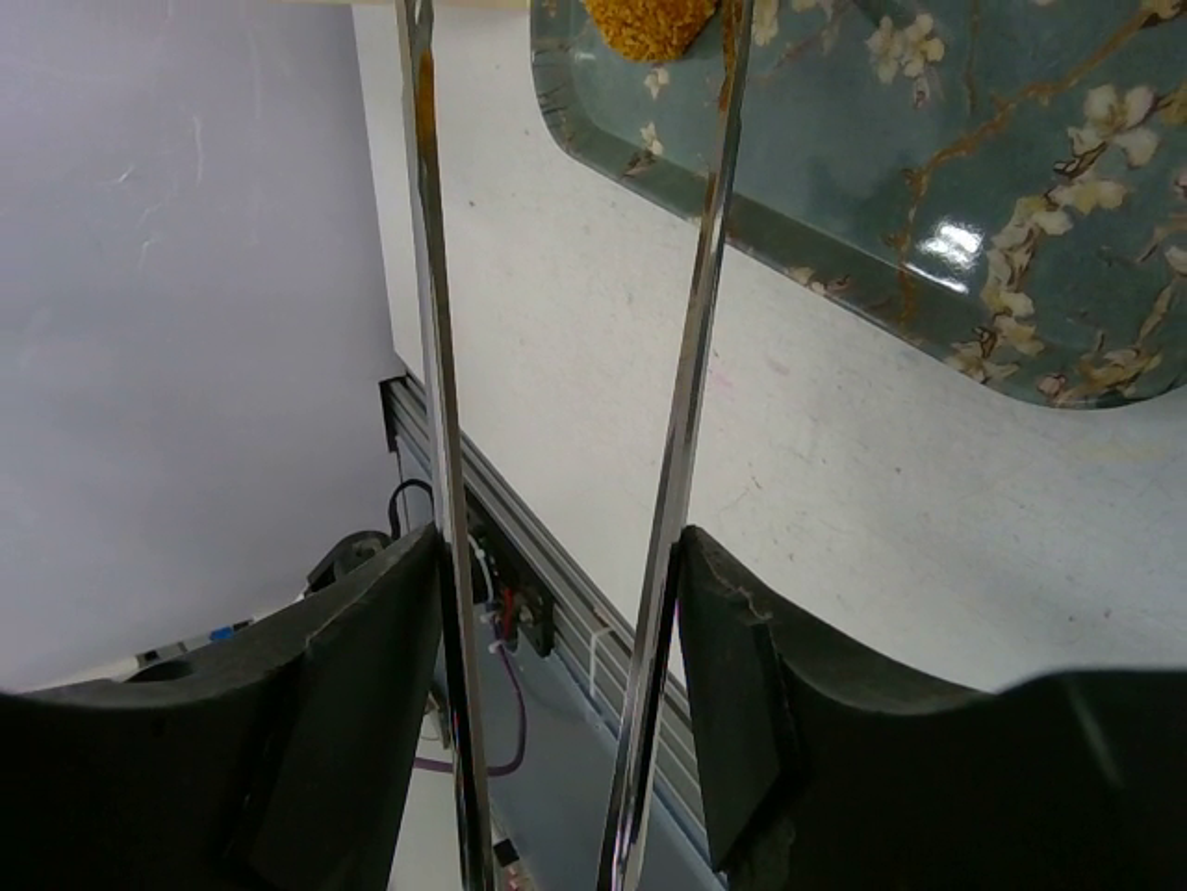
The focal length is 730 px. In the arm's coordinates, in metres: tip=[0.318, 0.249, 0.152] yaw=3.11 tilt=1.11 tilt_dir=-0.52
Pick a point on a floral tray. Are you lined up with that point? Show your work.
Floral tray: at (961, 167)
Where the gripper would land if lowered vertically: (982, 415)
Gap right in the image ≈ -0.017 m
Gap up in the image ≈ 0.066 m
Image right, in the arm's axes = (cos(yaw), sin(yaw)) = (cos(3.11), sin(3.11)) = (-1.000, 0.032)
Image up, in the arm's axes = (-sin(yaw), cos(yaw)) = (-0.032, -1.000)
Move = gap right × image right + gap up × image up = -0.017 × (-1.000, 0.032) + 0.066 × (-0.032, -1.000) = (0.015, -0.067) m
Goal = tip + move = (0.318, 0.249) + (0.015, -0.067) = (0.333, 0.182) m
Distance to move = √(0.015² + (-0.067)²) = 0.069 m
Lined up (within 0.02 m)? 0.069 ≥ 0.02, so no
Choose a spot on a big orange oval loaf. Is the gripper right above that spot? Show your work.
Big orange oval loaf: at (644, 28)
Where the gripper would land if lowered vertically: (982, 415)
Gap right in the image ≈ -0.129 m
Gap up in the image ≈ 0.105 m
Image right, in the arm's axes = (cos(yaw), sin(yaw)) = (cos(3.11), sin(3.11)) = (-1.000, 0.032)
Image up, in the arm's axes = (-sin(yaw), cos(yaw)) = (-0.032, -1.000)
Move = gap right × image right + gap up × image up = -0.129 × (-1.000, 0.032) + 0.105 × (-0.032, -1.000) = (0.126, -0.109) m
Goal = tip + move = (0.318, 0.249) + (0.126, -0.109) = (0.444, 0.140) m
Distance to move = √(0.126² + (-0.109)²) = 0.167 m
Lined up (within 0.02 m)? 0.167 ≥ 0.02, so no
